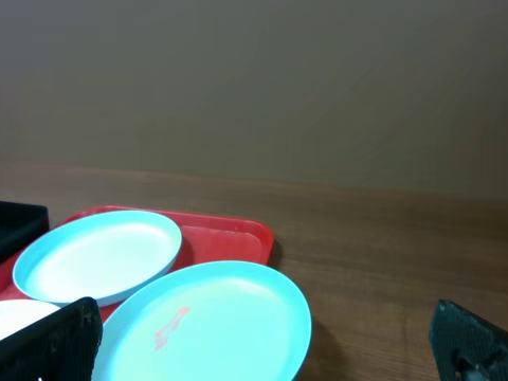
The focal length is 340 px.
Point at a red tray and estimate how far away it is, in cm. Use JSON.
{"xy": [220, 238], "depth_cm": 46.3}
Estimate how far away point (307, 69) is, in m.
0.552
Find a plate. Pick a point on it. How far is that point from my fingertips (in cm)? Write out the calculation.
Where the fingertips would meet: at (264, 315), depth ≈ 9.5 cm
Plate: at (213, 324), depth ≈ 31.8 cm
Ahead = object depth - fingertip depth = 31.8 - 9.5 = 22.3 cm
Right of the fingertips ≈ -4.8 cm
Down from the fingertips ≈ 9.1 cm
Distance = √(ahead² + right² + down²) = √(22.3² + (-4.8)² + 9.1²) = 24.6 cm
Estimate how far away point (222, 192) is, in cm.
60.3
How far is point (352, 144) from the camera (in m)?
0.586
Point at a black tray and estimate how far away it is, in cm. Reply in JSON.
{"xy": [1, 225], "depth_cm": 48.4}
